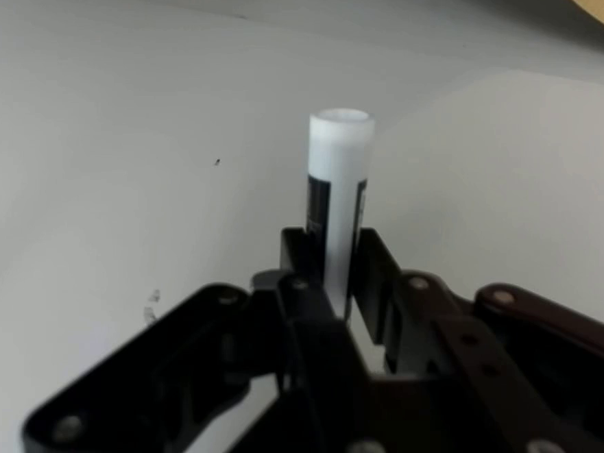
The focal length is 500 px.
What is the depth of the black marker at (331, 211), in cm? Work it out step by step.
Physical span ≈ 1.7 cm
Endpoints: (306, 210), (362, 213)
Span in pixels = √((362 − 306)² + (213 − 210)²) = 56 px
Depth = focal length × physical span ÷ span in pixels = 500 × 1.7 ÷ 56 = 15.2 cm
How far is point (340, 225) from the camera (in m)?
0.150
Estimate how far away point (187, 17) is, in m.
0.499
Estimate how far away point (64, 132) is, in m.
0.324
